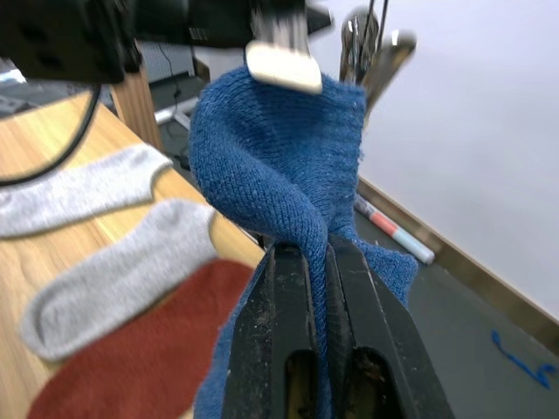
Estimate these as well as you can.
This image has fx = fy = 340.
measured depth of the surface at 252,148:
9.9 centimetres
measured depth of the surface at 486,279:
100.4 centimetres
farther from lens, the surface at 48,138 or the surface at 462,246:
the surface at 462,246
